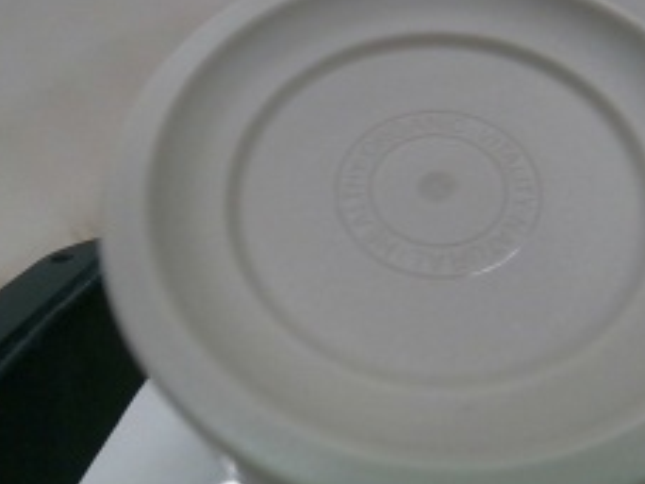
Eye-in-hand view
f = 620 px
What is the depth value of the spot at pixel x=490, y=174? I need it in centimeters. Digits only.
7.5

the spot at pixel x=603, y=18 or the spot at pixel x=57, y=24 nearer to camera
spot at pixel x=603, y=18

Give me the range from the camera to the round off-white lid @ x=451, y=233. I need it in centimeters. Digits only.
7.2

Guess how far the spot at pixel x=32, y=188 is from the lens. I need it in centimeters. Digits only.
14.3

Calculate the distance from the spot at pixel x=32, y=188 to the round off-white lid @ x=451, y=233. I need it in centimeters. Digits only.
10.7

